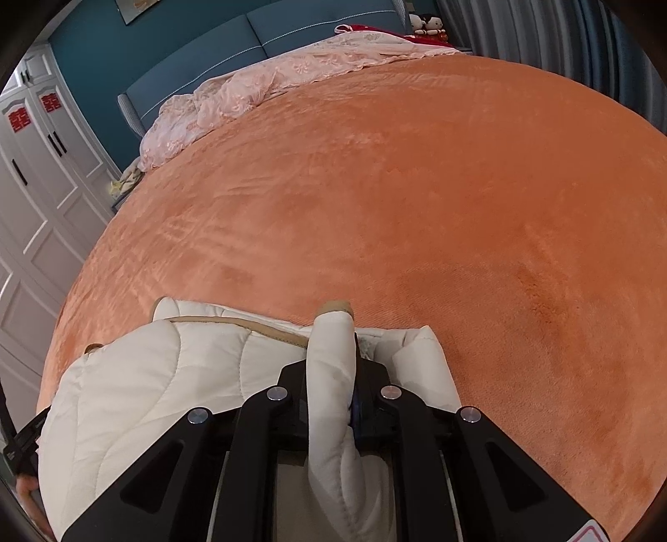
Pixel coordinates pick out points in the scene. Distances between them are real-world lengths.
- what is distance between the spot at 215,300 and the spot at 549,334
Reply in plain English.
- It comes to 218 millimeters.
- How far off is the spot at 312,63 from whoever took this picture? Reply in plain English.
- Roughly 837 millimeters.
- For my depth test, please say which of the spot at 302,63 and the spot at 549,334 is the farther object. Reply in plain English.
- The spot at 302,63 sits farther back.
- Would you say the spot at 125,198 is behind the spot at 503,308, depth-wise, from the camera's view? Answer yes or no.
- Yes.
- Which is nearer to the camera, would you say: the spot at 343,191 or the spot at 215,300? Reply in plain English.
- The spot at 215,300 is closer to the camera.
